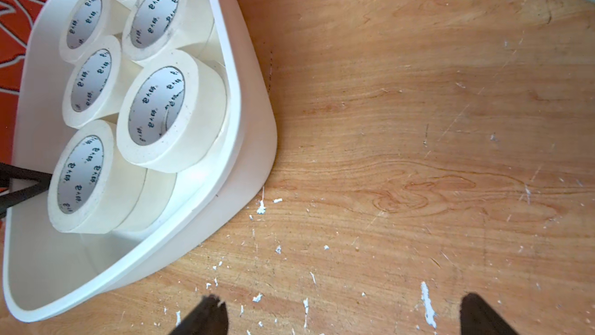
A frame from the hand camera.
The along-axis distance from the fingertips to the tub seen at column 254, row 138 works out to 6.2 inches.
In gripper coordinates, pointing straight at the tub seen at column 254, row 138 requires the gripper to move down.
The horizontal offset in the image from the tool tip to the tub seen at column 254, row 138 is 2.8 inches left.
